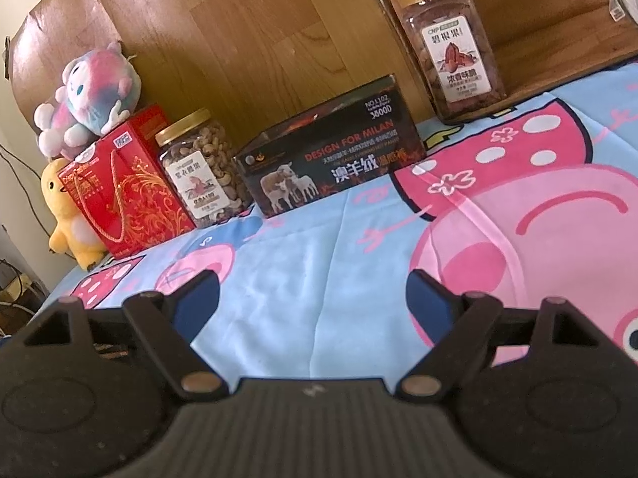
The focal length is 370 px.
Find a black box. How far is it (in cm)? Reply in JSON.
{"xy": [358, 136], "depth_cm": 37.4}
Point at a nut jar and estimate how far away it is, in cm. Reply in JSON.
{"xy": [196, 161], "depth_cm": 48.1}
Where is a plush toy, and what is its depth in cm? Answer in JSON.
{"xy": [75, 235], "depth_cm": 60.0}
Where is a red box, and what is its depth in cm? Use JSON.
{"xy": [116, 183], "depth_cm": 50.1}
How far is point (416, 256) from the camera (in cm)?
24.0
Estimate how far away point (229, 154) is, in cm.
52.4
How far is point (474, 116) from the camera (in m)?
0.393
